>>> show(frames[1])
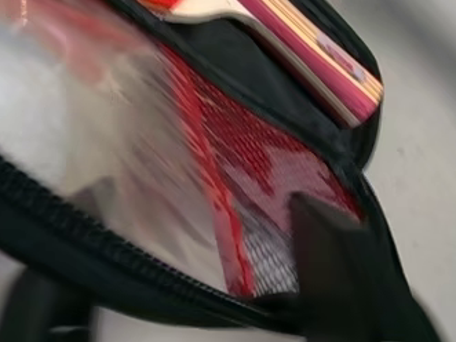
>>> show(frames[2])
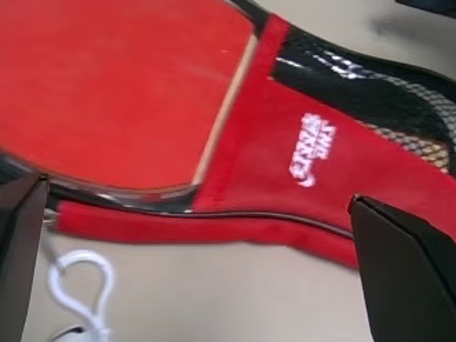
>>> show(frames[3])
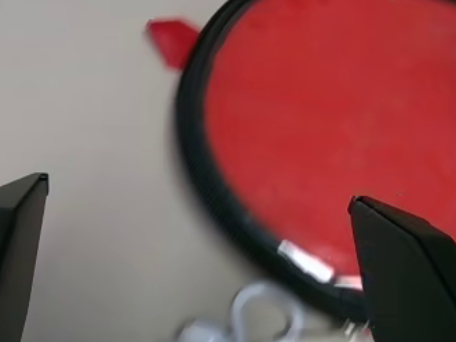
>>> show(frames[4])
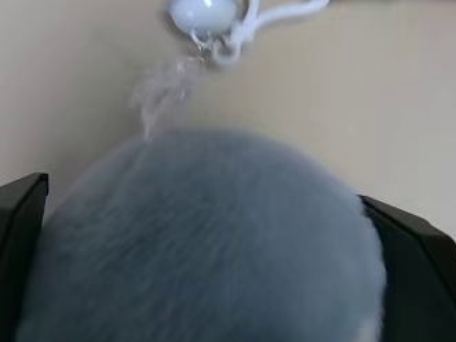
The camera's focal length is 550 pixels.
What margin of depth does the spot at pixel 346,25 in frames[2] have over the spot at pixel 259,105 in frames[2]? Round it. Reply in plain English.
My estimate is 8 centimetres.
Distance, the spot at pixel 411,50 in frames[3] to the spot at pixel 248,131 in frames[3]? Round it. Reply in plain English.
The distance is about 9 centimetres.
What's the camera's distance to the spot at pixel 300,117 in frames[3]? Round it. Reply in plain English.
Looks like 23 centimetres.
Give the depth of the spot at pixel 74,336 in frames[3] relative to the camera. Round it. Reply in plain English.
The depth is 18 centimetres.
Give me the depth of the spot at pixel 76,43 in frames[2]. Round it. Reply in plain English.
The spot at pixel 76,43 in frames[2] sits about 24 centimetres away.
